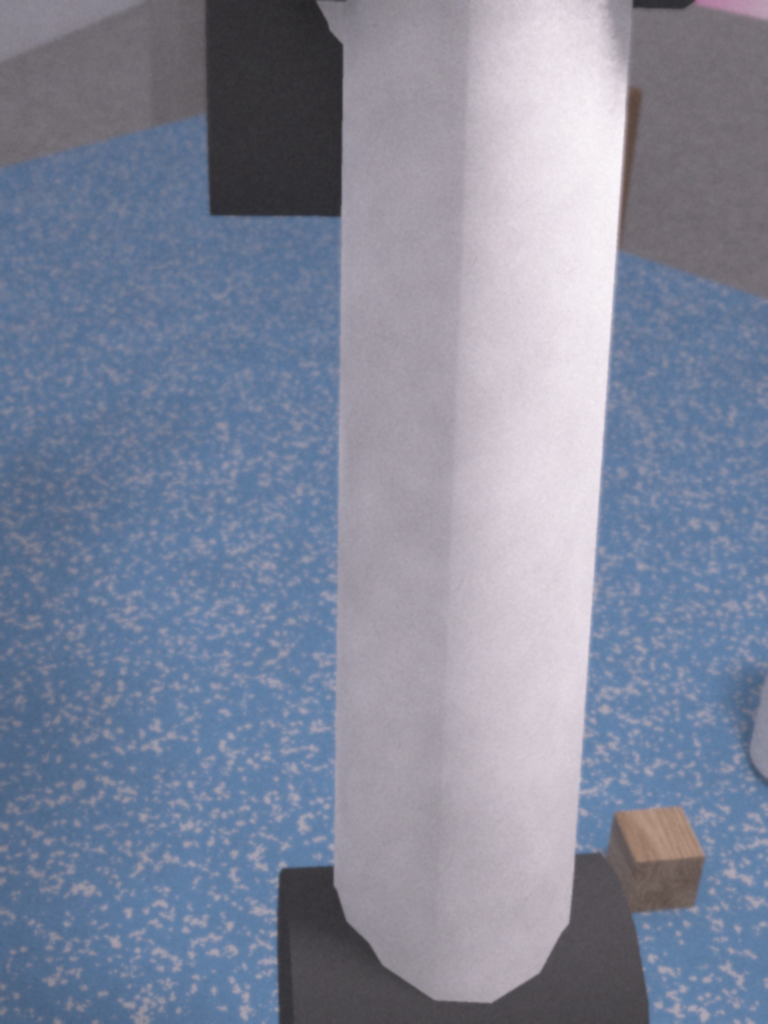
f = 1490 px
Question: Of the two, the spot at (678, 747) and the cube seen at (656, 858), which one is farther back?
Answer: The spot at (678, 747)

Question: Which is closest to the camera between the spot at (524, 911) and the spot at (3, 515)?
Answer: The spot at (524, 911)

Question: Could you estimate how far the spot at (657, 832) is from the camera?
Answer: Approximately 731 millimeters

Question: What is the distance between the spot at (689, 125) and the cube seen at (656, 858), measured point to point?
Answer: Approximately 3659 millimeters

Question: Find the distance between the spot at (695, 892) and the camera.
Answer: Approximately 732 millimeters

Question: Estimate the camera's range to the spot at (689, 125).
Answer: Approximately 4089 millimeters

